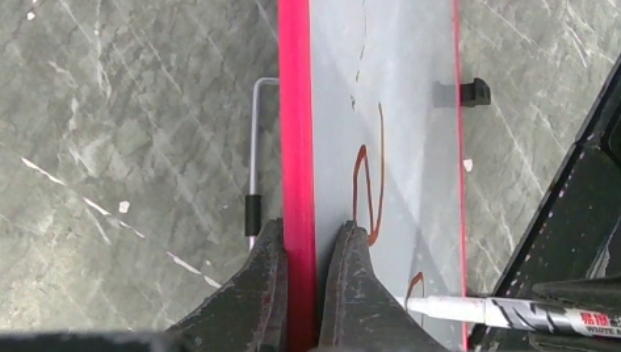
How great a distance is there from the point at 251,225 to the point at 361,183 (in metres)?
0.214

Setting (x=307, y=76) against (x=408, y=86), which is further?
(x=408, y=86)

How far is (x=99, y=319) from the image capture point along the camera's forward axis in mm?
338

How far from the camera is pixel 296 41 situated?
0.400 feet

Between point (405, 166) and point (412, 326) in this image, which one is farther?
point (405, 166)

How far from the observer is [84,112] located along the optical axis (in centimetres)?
33.9

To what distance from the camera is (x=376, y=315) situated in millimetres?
85

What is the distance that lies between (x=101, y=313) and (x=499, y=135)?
1.002 ft

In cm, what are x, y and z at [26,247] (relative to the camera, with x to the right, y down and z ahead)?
(-15.9, 4.0, 32.8)

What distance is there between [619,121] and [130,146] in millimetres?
383

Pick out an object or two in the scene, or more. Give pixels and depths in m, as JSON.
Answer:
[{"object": "black clip", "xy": [471, 92], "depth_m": 0.410}]

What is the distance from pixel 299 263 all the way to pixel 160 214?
255mm

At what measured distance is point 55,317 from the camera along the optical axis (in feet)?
1.088

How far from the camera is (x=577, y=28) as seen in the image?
0.461 m

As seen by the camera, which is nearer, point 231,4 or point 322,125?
point 322,125

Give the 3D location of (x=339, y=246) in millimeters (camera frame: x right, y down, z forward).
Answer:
(6, 15, 122)

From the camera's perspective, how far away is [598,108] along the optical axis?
0.465 m

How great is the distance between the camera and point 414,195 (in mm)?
240
